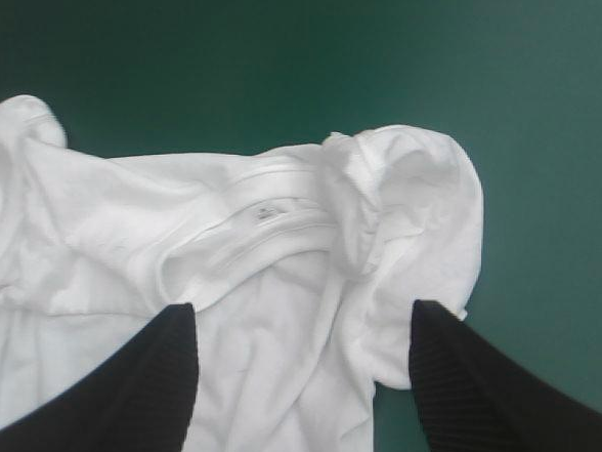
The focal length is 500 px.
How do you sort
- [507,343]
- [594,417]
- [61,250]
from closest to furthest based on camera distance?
[594,417]
[507,343]
[61,250]

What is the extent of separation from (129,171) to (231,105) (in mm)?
96

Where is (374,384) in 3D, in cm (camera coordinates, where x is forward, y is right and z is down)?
(31.9, 4.5, 9.8)

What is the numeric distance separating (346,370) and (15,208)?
29.4cm

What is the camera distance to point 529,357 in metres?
0.30

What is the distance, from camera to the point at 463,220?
0.33 metres

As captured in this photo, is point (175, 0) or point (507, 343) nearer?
point (507, 343)

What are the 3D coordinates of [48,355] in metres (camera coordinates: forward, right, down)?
(0.371, -0.183, 0.093)

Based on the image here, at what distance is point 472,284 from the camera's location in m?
0.32

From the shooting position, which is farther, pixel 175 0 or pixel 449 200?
pixel 175 0

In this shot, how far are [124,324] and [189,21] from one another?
0.25 m

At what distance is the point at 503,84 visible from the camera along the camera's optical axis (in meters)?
0.34

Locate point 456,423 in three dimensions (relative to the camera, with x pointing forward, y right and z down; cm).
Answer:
(9.4, 2.8, 3.5)

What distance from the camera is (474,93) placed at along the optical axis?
348mm

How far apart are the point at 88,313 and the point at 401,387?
0.744 feet

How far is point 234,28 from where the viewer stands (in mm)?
412

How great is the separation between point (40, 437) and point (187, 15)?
16.50 inches

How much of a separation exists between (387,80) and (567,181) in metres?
0.14

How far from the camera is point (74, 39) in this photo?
0.45m

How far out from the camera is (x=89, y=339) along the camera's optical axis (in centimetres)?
36.9

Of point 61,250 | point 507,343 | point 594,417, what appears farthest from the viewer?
point 61,250

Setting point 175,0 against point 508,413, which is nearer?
point 508,413

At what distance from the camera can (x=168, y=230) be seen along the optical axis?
0.38 meters
